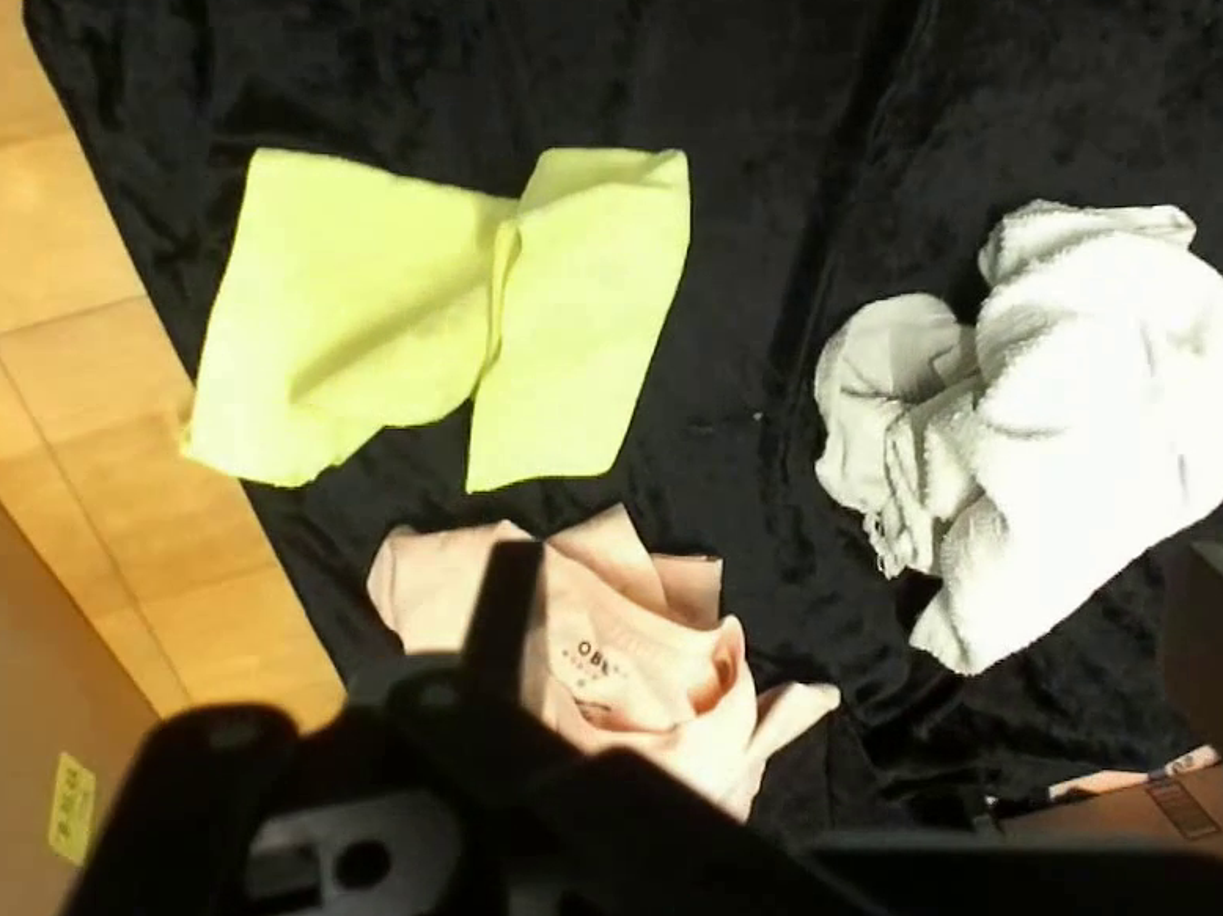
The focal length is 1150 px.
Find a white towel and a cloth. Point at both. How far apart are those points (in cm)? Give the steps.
White towel: pixel (1052, 429), depth ≈ 49.3 cm
Cloth: pixel (417, 293), depth ≈ 52.4 cm
Gap in the image plane ≈ 28.4 cm
Depth gap = 52.4 - 49.3 = 3.1 cm
Total distance = sqrt(gap in the image plane^2 + depth gap^2) = sqrt(28.4^2 + 3.1^2) = 28.6 cm
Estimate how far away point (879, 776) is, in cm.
67.3
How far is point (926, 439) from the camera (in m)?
0.540
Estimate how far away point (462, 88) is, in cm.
50.8
